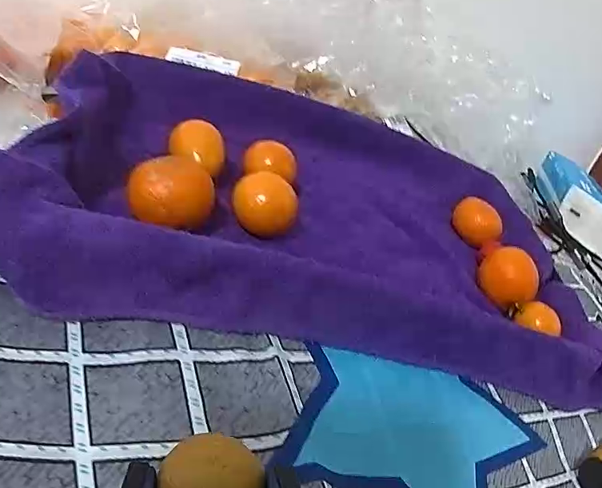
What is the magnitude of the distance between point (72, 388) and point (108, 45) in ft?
0.947

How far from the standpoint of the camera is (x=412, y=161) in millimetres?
392

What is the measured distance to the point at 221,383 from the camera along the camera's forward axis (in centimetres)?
18.0

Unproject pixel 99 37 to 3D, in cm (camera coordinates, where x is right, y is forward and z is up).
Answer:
(-14.6, 34.1, 17.0)

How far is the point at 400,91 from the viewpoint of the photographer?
43.9 centimetres

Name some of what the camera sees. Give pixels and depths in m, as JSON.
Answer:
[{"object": "blue star", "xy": [410, 438], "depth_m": 0.200}]

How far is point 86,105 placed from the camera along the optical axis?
0.234 meters

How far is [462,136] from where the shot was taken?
0.503 metres

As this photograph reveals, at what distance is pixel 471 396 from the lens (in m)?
0.237

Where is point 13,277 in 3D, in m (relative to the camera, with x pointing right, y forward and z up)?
(-0.102, 0.155, -0.008)

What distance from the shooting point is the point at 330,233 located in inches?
11.27

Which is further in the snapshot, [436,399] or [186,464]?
[436,399]

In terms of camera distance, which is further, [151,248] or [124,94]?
[124,94]

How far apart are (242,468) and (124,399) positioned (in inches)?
2.88

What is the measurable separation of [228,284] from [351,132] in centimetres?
22.4

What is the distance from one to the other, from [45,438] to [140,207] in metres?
0.112

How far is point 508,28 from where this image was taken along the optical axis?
20.42 inches
